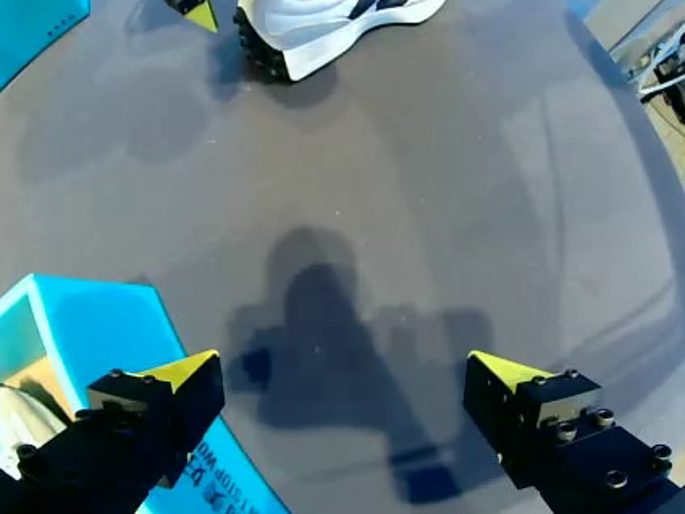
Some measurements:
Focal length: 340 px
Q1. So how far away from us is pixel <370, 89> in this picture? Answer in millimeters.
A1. Close to 289 mm.

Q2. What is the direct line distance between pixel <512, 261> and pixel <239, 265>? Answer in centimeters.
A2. Somewhere around 23.5 cm.

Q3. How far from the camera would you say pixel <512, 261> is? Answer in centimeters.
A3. It's about 27.9 cm away.

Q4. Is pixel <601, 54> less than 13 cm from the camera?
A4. No

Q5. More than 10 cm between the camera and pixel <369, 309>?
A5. Yes

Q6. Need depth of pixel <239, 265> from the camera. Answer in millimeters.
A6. Maybe 268 mm.

